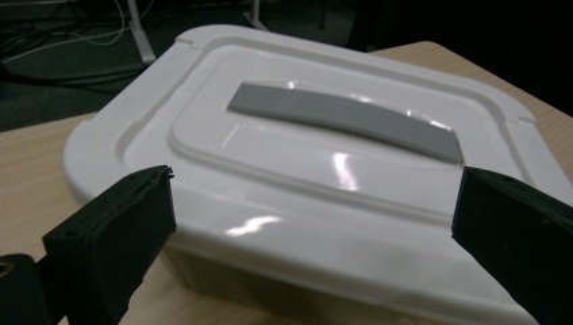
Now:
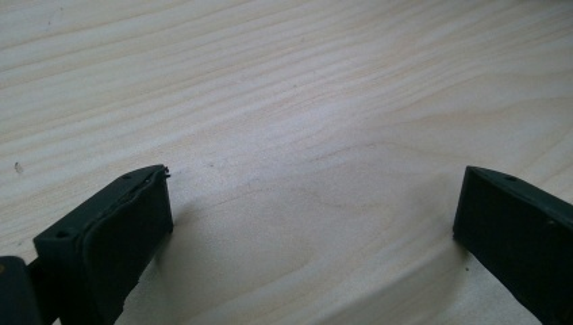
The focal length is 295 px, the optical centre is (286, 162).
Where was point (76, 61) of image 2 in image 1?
out of view
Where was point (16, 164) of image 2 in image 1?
out of view
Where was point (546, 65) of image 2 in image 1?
out of view
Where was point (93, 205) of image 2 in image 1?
on the gripper
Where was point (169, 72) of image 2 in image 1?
out of view
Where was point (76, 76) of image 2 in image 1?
out of view
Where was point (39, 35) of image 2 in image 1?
out of view
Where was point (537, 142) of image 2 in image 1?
out of view
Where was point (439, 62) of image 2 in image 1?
out of view
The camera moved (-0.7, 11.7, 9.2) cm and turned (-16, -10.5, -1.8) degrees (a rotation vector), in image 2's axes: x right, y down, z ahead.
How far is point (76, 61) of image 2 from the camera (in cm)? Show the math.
In image 1: out of view, so can't triangulate
Estimated depth ≈ 13.0 cm
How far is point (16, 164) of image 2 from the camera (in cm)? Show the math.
In image 1: out of view, so can't triangulate
Estimated depth ≈ 10.8 cm
